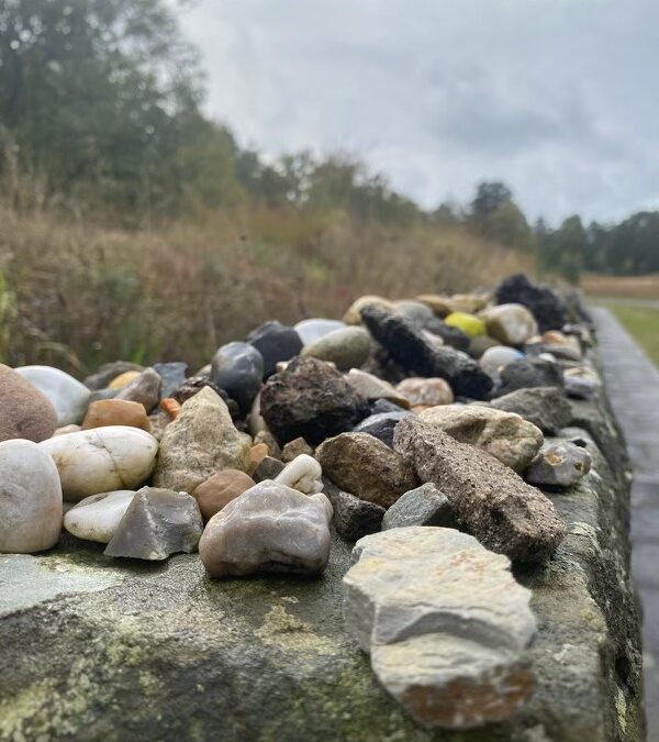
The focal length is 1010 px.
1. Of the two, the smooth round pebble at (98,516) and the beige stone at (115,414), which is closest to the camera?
smooth round pebble
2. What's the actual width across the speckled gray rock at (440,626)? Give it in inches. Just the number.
3.3
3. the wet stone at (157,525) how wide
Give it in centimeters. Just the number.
4.7
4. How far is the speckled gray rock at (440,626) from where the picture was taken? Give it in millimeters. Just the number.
370
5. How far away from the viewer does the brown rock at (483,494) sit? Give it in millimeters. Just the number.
461
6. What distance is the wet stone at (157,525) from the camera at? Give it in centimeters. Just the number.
47.6
